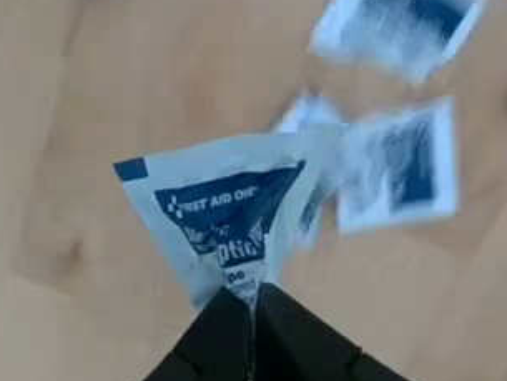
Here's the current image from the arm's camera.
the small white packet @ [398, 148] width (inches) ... 2
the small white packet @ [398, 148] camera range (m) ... 0.21
